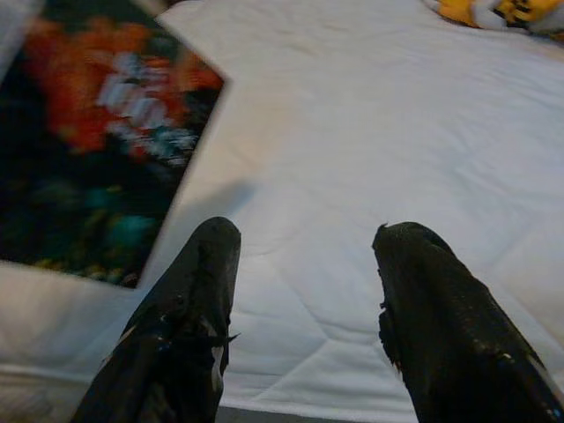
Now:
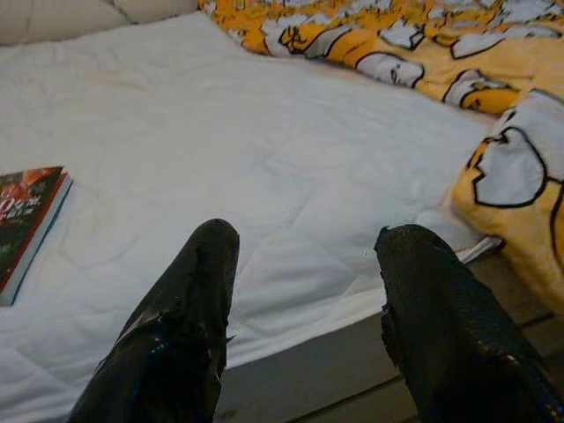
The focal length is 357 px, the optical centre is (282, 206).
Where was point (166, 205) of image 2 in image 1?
[330, 202]
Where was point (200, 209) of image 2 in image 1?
[369, 216]
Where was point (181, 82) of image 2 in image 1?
[358, 51]
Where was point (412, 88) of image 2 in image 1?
out of view
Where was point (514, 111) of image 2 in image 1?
out of view
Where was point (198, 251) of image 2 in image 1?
on the gripper
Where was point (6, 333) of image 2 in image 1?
hidden
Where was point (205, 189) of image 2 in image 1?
[377, 192]
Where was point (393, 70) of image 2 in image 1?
out of view
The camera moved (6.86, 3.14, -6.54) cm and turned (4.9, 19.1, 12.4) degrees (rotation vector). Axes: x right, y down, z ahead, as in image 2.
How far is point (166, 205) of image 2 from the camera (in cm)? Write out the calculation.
Same point in image 1: (330, 202)
Lens distortion: small
Without the rotation = (330, 202) rotated by (-4.9, -19.1, -12.4) degrees = (212, 235)
Disparity in x = 212 - 166 = 46 px
Pixels from centre = 212 - 282 = -70 px
Depth = (focal length * move right - pixels from centre * move ahead) / disparity = (357 * 6.86 - (-70) * (-6.54)) / 46 = (2449.02 - 457.8) / 46 = 1991.22 / 46 = 43.3 cm
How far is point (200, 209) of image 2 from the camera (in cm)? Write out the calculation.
Same point in image 1: (369, 216)
Lens distortion: small
Without the rotation = (369, 216) rotated by (-4.9, -19.1, -12.4) degrees = (253, 240)
Disparity in x = 253 - 200 = 53 px
Pixels from centre = 253 - 282 = -29 px
Depth = (focal length * move right - pixels from centre * move ahead) / disparity = (357 * 6.86 - (-29) * (-6.54)) / 53 = (2449.02 - 189.66) / 53 = 2259.36 / 53 = 42.6 cm
